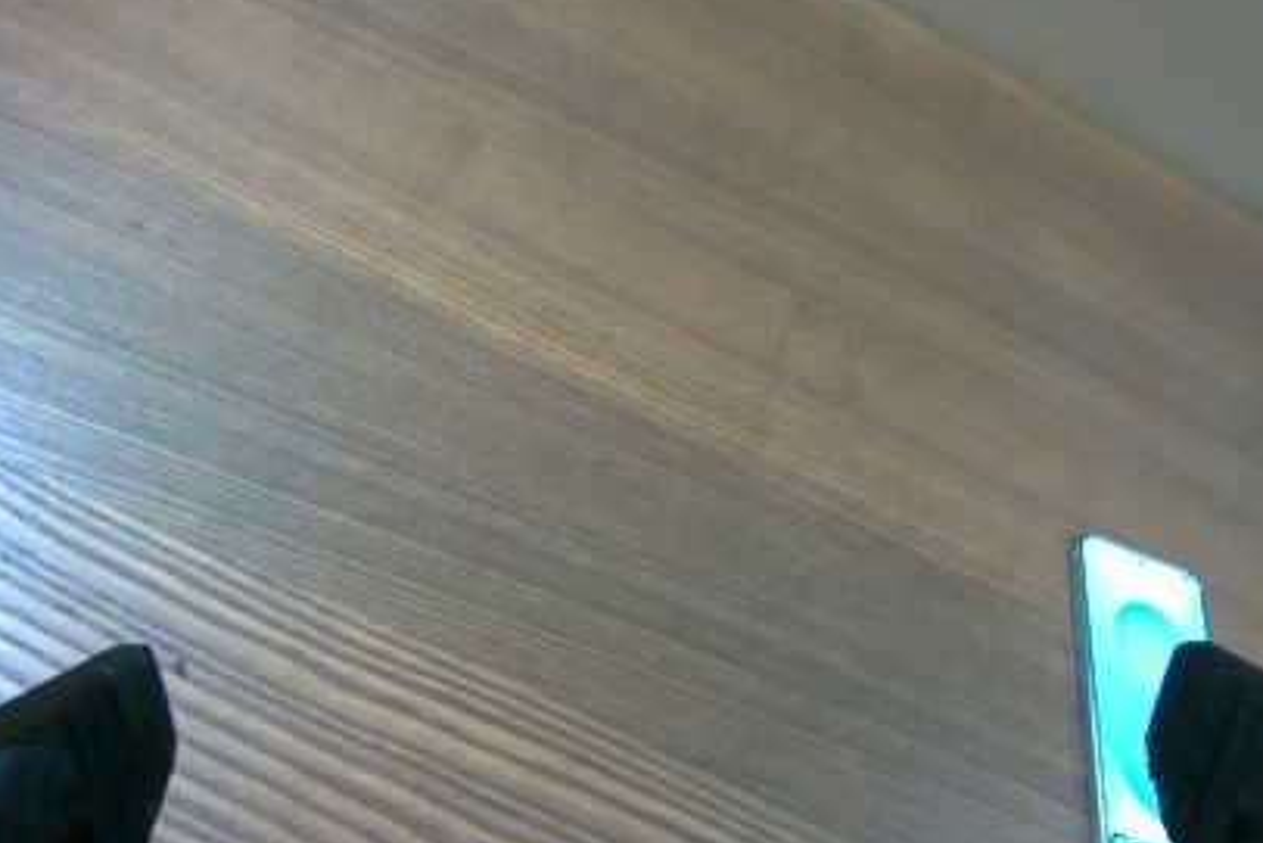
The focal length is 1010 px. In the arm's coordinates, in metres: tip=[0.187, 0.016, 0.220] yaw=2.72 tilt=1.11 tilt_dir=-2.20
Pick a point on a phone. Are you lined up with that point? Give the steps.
Phone: pixel (1140, 598)
Spot straight below the gripper: below the image
Error right in the image ≈ 0.325 m
Error up in the image ≈ 0.139 m
Image right, in the arm's axes = (cos(yaw), sin(yaw)) = (cos(2.72), sin(2.72)) = (-0.912, 0.409)
Image up, in the arm's axes = (-sin(yaw), cos(yaw)) = (-0.409, -0.912)
Move = error right × image right + error up × image up = 0.325 × (-0.912, 0.409) + 0.139 × (-0.409, -0.912) = (-0.353, 0.006) m
Target = tip + move = (0.187, 0.016) + (-0.353, 0.006) = (-0.166, 0.022) m
Length of the move = √((-0.353)² + 0.006²) = 0.353 m
Lined up (within 0.02 m)? 0.353 ≥ 0.02, so no
